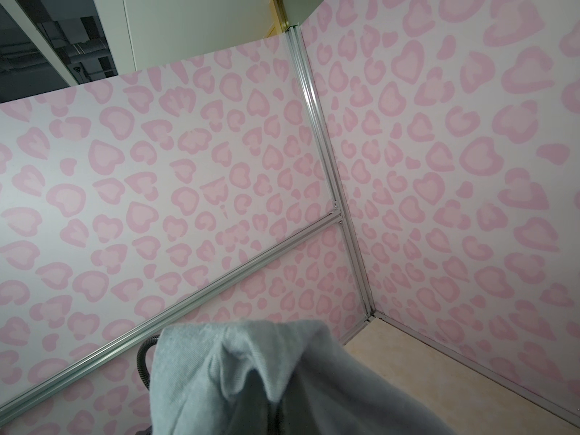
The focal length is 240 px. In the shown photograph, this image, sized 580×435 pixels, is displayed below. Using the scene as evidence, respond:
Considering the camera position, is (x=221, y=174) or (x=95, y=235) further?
(x=221, y=174)

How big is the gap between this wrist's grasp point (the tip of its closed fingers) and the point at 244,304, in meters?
0.697

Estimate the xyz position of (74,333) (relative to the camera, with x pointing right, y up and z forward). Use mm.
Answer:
(-512, -258, 535)

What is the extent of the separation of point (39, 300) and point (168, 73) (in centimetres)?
58.3

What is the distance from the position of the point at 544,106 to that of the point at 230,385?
0.574 meters

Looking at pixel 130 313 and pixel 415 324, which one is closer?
pixel 130 313

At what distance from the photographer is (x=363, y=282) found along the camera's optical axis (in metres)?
0.944

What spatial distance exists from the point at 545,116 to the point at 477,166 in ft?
0.382

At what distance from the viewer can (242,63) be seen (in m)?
0.682

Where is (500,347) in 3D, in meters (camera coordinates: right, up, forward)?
(0.499, -0.291, 0.622)

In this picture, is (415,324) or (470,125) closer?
(470,125)

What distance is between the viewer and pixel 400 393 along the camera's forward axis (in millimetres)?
95

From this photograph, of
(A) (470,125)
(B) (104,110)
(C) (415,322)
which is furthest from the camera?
(C) (415,322)

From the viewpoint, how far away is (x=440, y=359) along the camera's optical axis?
712 mm

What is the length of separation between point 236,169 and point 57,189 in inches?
16.52

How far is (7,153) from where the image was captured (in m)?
0.460

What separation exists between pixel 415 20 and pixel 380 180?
0.342 meters

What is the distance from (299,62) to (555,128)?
59.1 cm

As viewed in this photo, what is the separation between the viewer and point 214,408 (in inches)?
3.37

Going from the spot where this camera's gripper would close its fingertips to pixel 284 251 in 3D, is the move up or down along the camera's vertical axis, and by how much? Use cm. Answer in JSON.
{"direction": "down", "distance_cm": 4.8}

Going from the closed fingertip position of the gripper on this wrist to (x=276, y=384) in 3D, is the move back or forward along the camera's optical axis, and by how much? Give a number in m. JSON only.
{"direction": "back", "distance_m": 0.025}

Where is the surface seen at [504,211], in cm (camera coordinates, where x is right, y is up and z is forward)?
(41.4, 1.1, 50.9)

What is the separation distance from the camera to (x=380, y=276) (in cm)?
87.4

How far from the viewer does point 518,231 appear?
0.503 m

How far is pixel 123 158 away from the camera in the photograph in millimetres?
563

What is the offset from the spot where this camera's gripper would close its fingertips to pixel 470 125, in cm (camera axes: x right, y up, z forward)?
(35.4, 21.8, 40.7)

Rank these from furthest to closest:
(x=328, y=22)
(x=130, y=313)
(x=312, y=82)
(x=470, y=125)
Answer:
(x=312, y=82), (x=328, y=22), (x=130, y=313), (x=470, y=125)
